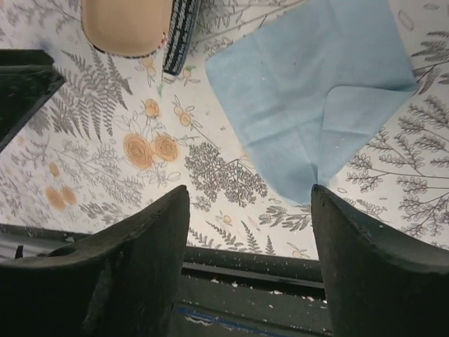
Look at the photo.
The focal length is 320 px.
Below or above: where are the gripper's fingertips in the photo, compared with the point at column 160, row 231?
above
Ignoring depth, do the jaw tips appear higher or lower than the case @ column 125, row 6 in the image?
lower
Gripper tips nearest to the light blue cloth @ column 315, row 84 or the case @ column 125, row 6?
light blue cloth
